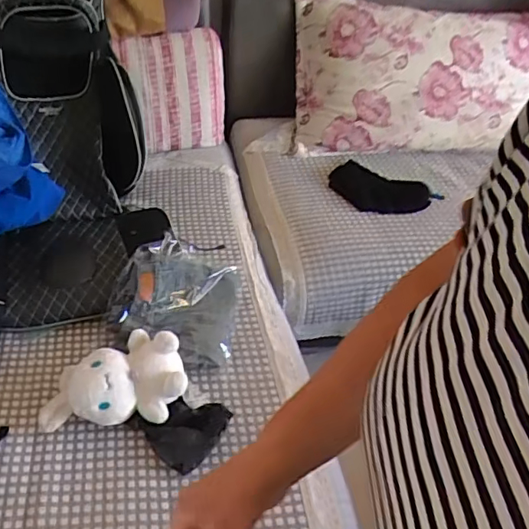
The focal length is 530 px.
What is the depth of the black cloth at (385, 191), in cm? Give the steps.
Edge pixels: (328, 176), (426, 208)
Physical size ≈ 31.0 cm
Size in pixels = √((426 - 328)² + (208 - 176)²) = 103 px
Distance = focal length × physical size / size in pixels = 530 × 31.0 / 103 = 159.5 cm
